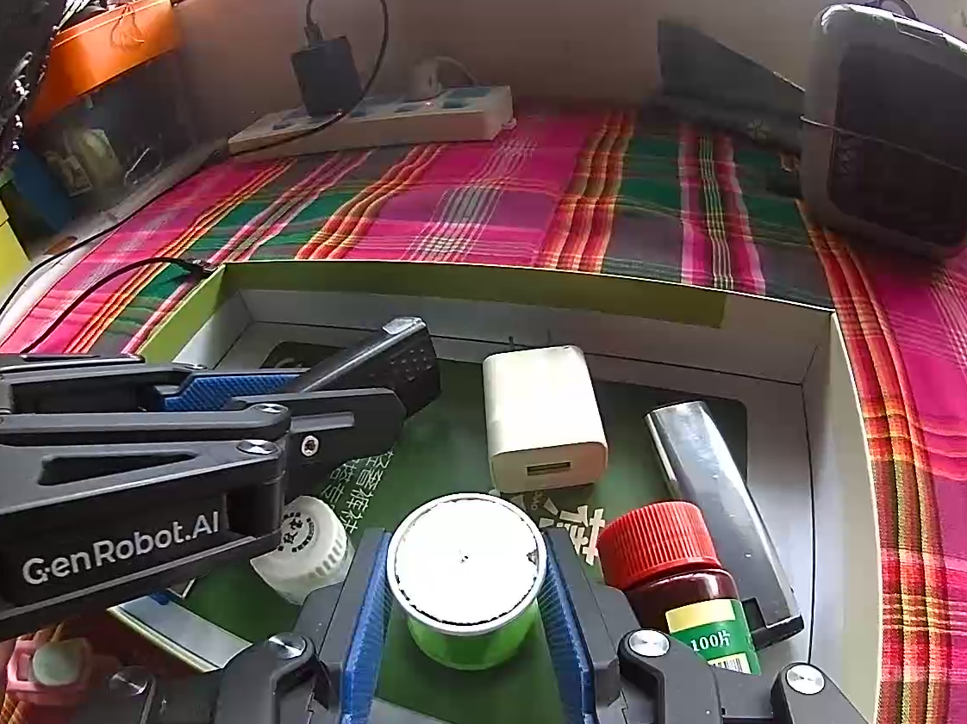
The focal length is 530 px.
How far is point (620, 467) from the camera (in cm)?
15.4
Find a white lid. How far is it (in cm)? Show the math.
Location: (464, 562)
Opposite edges: (387, 564), (545, 564)
Size in pixels = 545 - 387 = 158 px
Actual size ≈ 3.4 cm
Distance = focal length × actual size / size in pixels = 530 × 3.4 / 158 = 11.4 cm
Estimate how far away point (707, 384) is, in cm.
16.7
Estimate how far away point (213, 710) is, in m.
0.063
